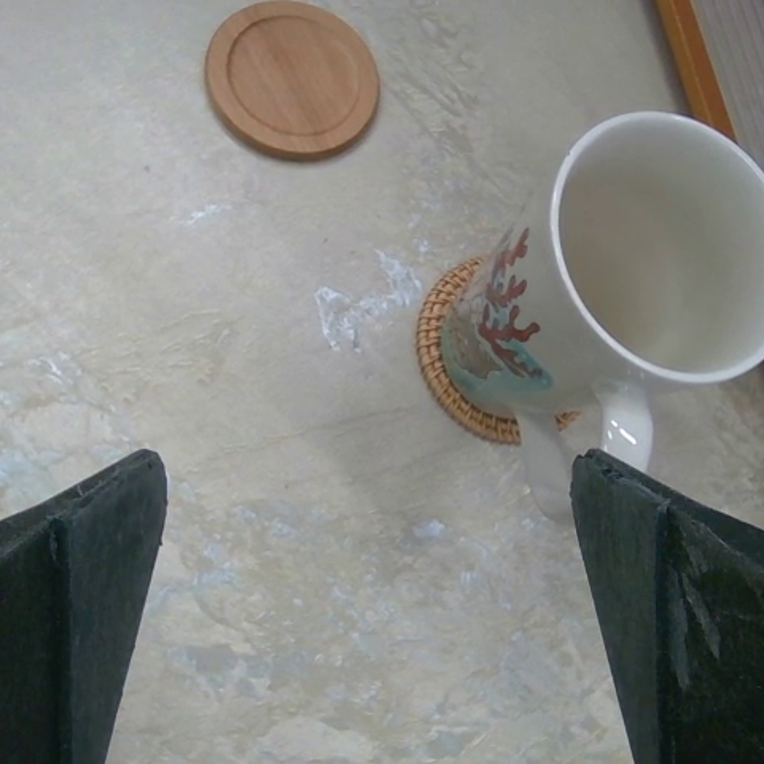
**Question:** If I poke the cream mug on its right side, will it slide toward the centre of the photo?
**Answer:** yes

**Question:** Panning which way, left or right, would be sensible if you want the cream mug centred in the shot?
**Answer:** right

